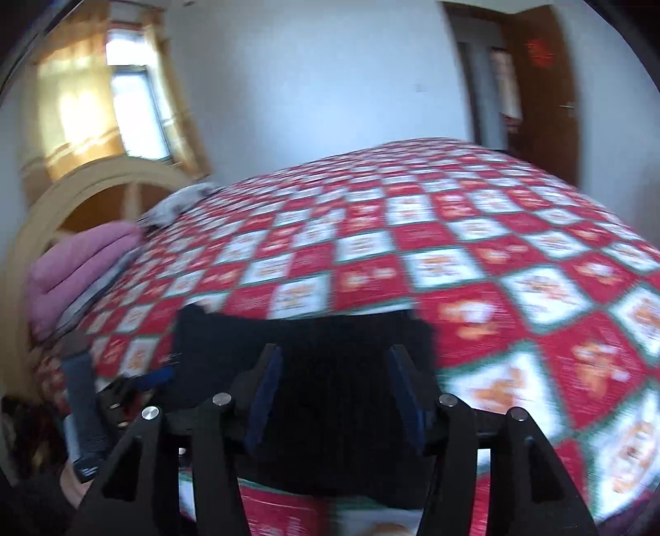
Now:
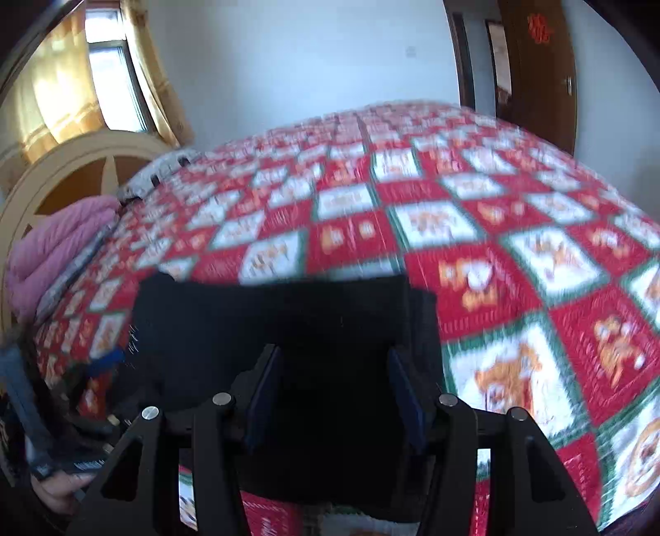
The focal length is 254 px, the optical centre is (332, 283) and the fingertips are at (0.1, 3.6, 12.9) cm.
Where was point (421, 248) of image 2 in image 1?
[430, 288]
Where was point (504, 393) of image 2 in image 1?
[496, 406]
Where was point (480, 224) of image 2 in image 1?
[482, 265]
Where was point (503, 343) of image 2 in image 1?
[496, 366]
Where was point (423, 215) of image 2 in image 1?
[433, 258]
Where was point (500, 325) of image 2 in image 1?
[494, 352]
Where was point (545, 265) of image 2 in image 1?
[537, 299]
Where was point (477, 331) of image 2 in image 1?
[474, 357]
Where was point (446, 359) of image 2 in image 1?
[446, 381]
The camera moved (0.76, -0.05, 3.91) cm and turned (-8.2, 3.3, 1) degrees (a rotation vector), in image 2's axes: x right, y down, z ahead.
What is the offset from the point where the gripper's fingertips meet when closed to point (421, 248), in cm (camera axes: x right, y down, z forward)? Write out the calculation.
Match in image 1: (430, 288)
Lens distortion: small
Without the rotation = (430, 288) rotated by (8.2, -3.3, -1) degrees = (414, 250)
Disparity in x = 414 - 421 = -7 px, too small to triangulate
Depth by eye ≈ 22.6 cm
Right of the camera ≈ 8.3 cm
Down from the camera ≈ -3.3 cm
From the fingertips = (right, down, depth) - fingertips = (8.3, -3.3, 22.6) - (0.1, 3.6, 12.9) = (8.2, -6.9, 9.7) cm
If I closed now, would that point be between the fingertips? no
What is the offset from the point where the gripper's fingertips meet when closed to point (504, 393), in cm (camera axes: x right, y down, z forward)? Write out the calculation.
Match in image 1: (496, 406)
Lens distortion: too large to triangulate
Depth by eye ≈ 11.4 cm
Right of the camera ≈ 10.2 cm
Down from the camera ≈ 6.5 cm
From the fingertips = (right, down, depth) - fingertips = (10.2, 6.5, 11.4) - (0.1, 3.6, 12.9) = (10.1, 2.9, -1.5) cm
If I closed now, would that point be between the fingertips? no
